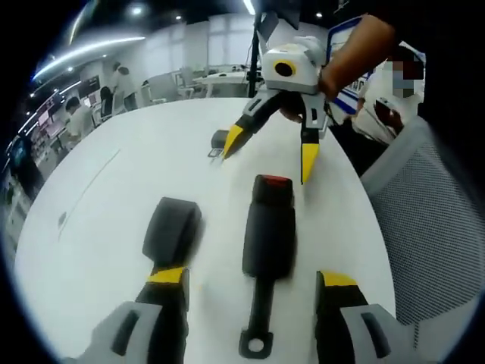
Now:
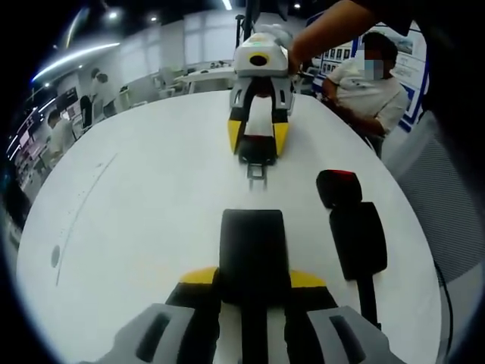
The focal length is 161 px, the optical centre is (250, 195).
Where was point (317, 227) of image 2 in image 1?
[236, 221]
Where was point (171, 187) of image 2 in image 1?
[149, 178]
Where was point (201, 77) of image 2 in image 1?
[219, 80]
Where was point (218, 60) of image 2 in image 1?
[240, 64]
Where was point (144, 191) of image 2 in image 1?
[131, 179]
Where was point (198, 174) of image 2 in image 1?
[168, 170]
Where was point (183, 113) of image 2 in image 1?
[181, 118]
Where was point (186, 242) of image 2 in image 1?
[144, 214]
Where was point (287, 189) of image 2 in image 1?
[226, 188]
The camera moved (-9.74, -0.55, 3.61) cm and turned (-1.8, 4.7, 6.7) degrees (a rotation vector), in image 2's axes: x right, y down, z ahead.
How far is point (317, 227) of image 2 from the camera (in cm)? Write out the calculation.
In image 1: (236, 221)
Lens distortion: too large to triangulate
Estimated depth ≈ 15.3 cm
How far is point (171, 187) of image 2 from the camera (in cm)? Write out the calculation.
In image 1: (149, 178)
Lens distortion: too large to triangulate
Estimated depth ≈ 18.6 cm
